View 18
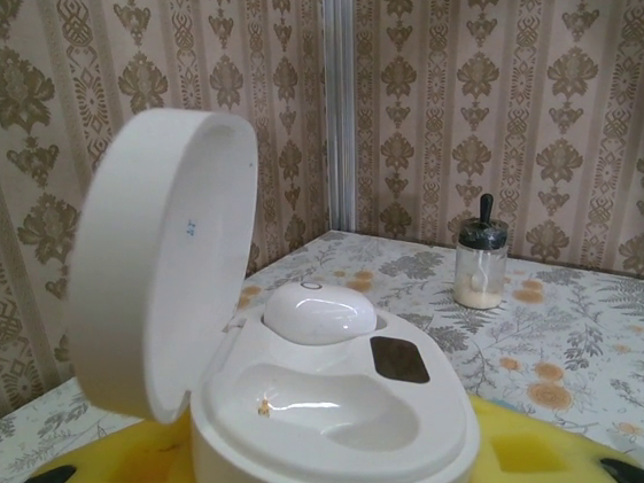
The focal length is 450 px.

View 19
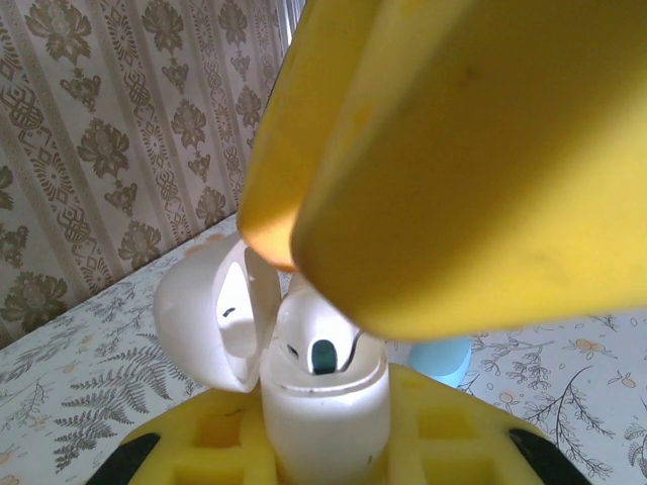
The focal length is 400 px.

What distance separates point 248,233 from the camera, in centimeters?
7.2 cm
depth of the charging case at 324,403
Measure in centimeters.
5.3 cm
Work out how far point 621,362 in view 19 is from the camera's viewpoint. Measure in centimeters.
30.1 cm
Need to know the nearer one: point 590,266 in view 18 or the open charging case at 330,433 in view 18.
The open charging case at 330,433 in view 18
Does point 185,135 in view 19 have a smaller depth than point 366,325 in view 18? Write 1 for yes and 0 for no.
0
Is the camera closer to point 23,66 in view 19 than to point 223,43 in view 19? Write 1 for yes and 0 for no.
1
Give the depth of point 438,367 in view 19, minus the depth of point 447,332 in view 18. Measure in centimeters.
-25.5 cm
